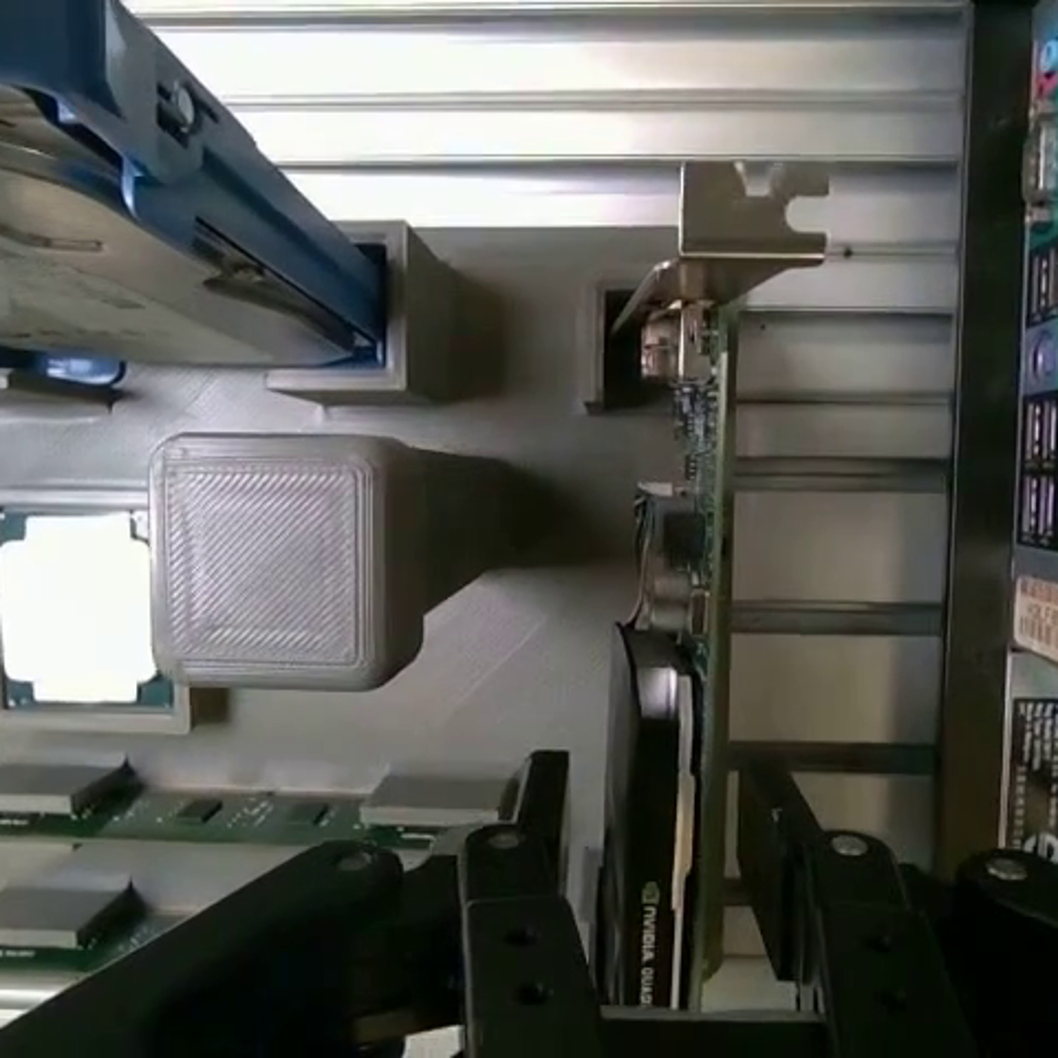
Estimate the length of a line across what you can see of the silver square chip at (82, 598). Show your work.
Actual size ≈ 5.3 cm
Edges: (79, 509), (87, 705)
Size in the image = √((87 − 79)² + (705 − 509)²) = 196 px
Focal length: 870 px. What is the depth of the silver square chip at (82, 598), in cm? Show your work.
Depth = focal length × actual size / size in the image = 870 × 5.3 / 196 = 23.5 cm
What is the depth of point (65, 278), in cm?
14.4
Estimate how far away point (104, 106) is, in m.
0.09
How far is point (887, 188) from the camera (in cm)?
23.1
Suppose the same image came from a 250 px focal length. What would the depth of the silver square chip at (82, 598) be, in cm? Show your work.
Depth = focal length × actual size / size in the image = 250 × 5.3 / 196 = 6.8 cm
